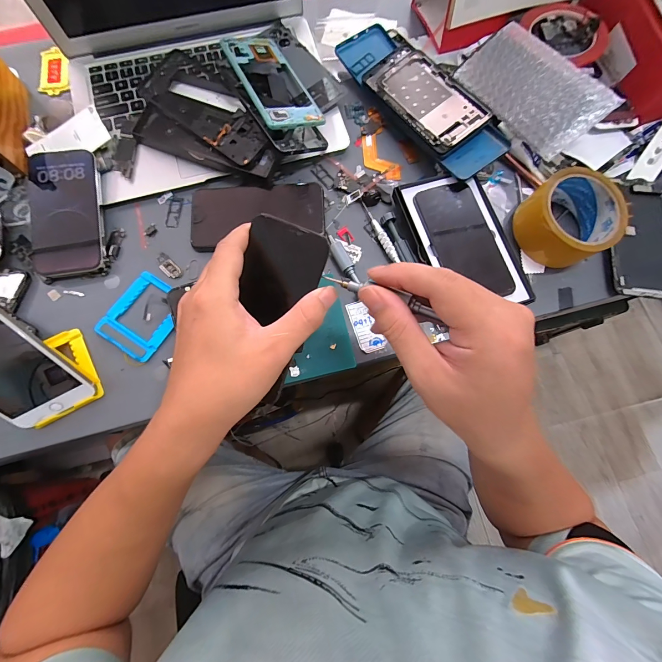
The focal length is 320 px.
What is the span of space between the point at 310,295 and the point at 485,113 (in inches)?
12.89

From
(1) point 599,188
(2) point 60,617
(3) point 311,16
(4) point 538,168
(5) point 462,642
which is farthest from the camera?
(3) point 311,16

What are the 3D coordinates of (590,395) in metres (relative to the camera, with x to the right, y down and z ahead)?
(0.859, 0.212, 1.052)

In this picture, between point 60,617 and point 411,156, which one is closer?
point 60,617

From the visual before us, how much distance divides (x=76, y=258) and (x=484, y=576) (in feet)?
1.619

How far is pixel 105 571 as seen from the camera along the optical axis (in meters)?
0.237

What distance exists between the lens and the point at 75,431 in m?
0.353

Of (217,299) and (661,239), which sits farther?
(661,239)

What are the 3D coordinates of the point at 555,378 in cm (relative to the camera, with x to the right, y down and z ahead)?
(76.1, 16.1, 107.5)

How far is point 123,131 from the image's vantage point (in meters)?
0.386

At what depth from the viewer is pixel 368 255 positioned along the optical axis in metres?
0.374

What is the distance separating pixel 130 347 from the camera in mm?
334

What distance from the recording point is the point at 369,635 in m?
0.210

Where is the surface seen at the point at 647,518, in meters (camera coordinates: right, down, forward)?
(0.953, 0.565, 0.956)

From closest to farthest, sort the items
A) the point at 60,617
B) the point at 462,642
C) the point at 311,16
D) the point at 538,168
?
the point at 462,642
the point at 60,617
the point at 538,168
the point at 311,16

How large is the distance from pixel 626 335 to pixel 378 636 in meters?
1.354

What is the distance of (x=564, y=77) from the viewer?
367 mm

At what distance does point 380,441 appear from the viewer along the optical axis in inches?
22.49

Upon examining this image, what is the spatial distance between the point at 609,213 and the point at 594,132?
5.31 inches

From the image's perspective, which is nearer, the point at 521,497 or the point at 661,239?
the point at 521,497

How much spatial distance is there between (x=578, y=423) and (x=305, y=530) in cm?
107.1

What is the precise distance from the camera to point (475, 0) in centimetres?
40.6

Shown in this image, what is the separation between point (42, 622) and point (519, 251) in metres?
0.553
